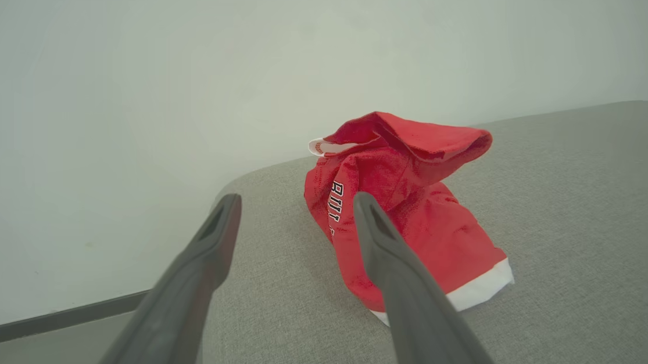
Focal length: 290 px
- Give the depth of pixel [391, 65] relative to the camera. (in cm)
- Close to 52.1 centimetres.
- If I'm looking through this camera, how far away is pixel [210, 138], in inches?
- Looks like 19.1 inches.
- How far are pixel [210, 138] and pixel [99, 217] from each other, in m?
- It comes to 0.259 metres.
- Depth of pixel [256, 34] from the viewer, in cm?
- It's roughly 43.4 centimetres from the lens.
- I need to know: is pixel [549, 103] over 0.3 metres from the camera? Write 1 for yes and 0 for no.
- 1
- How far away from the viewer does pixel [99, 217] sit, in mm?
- Roughly 491 millimetres.
